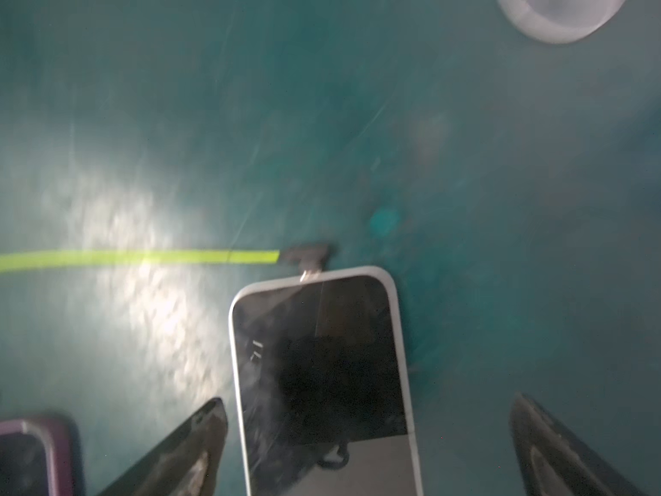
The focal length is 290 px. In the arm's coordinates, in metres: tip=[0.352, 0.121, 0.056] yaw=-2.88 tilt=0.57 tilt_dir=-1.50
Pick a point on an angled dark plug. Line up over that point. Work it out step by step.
Angled dark plug: at (306, 255)
Spot straight below the gripper: (353, 375)
Offset right in the picture: about -0.024 m
Offset up in the picture: about 0.054 m
Picture right, in the arm's axes = (cos(yaw), sin(yaw)) = (cos(-2.88), sin(-2.88)) = (-0.966, -0.259)
Picture up, in the arm's axes = (-sin(yaw), cos(yaw)) = (0.259, -0.966)
Move = offset right * picture right + offset up * picture up = -0.024 * (-0.966, -0.259) + 0.054 * (0.259, -0.966) = (0.037, -0.046) m
Goal = tip + move = (0.352, 0.121) + (0.037, -0.046) = (0.389, 0.075) m
Length of the move = sqrt(0.037^2 + (-0.046)^2) = 0.059 m
Lined up to begin with (within 0.02 m)? 0.059 >= 0.02, so no
